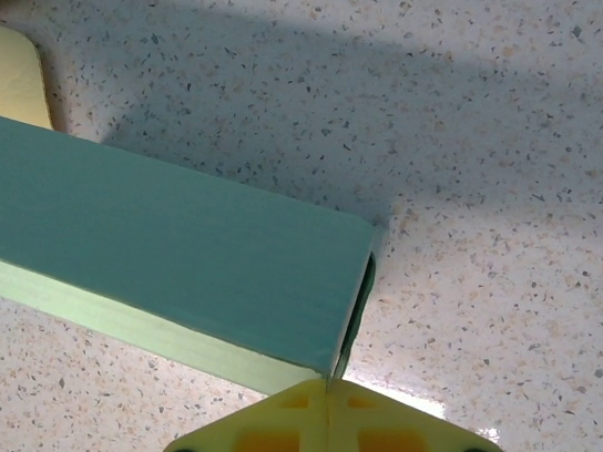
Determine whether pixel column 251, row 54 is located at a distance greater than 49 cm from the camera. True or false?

false

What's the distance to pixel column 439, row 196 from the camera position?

19.0 cm

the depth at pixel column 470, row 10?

18.3 cm

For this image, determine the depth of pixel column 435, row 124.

18.9 cm

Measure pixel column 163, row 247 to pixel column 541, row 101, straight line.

16.2 cm

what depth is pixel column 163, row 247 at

10.7 cm

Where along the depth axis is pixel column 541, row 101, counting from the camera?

17.8 cm

